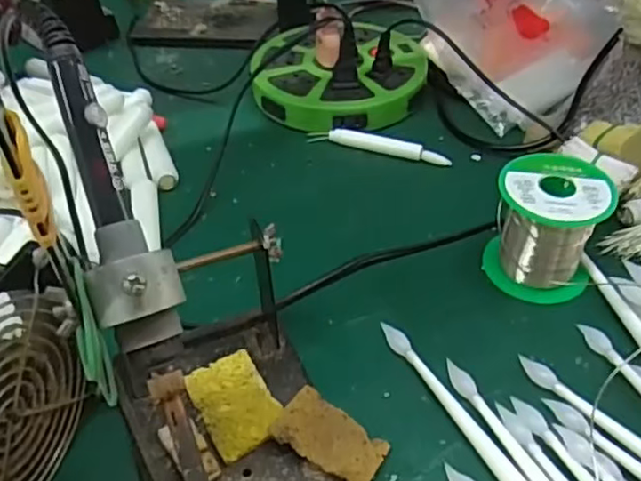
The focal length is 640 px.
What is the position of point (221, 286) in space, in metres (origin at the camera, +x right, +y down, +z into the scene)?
(-0.066, 0.031, 0.428)

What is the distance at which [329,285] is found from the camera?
0.42 metres

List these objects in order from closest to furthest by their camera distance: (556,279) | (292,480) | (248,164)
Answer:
(292,480) < (556,279) < (248,164)

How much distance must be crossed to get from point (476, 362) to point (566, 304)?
0.08m

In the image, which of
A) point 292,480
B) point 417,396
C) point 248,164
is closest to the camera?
point 292,480

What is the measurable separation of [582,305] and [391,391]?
0.457 ft

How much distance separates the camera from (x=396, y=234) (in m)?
0.45

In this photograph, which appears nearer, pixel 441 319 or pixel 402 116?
pixel 441 319

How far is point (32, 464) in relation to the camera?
12.24 inches

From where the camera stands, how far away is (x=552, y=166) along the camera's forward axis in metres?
0.40

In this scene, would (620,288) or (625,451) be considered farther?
(620,288)

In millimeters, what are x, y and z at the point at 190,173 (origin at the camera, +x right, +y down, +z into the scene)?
(-103, -53, 506)

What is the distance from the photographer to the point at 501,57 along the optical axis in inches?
22.32

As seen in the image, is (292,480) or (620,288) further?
(620,288)

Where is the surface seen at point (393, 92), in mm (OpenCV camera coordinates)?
(61, -124, 537)

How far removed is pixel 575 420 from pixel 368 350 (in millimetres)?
119

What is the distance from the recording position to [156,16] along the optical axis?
0.68 metres

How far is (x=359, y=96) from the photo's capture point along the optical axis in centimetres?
53.2

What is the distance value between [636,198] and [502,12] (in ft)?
0.73

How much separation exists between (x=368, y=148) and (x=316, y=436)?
0.27 meters

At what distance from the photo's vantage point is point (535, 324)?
398 mm

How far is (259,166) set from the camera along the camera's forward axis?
516mm

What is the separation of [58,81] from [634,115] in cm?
42.8
